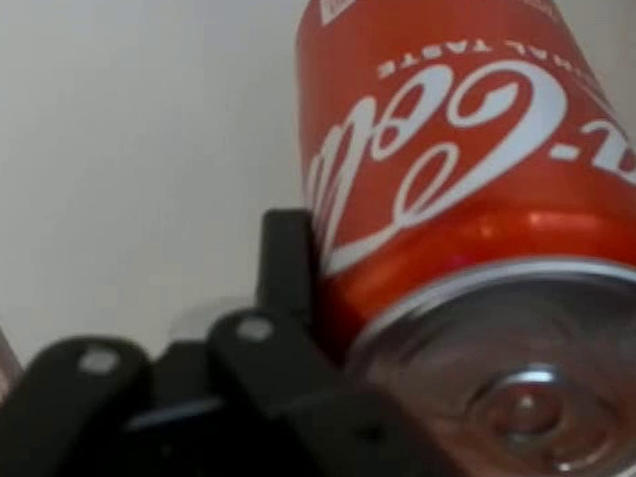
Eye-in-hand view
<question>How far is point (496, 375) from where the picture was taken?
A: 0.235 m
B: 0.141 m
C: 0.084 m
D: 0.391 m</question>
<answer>B</answer>
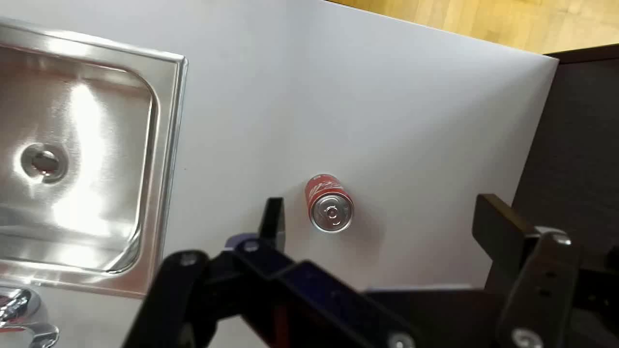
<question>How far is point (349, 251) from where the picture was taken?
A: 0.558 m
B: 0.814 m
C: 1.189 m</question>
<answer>A</answer>
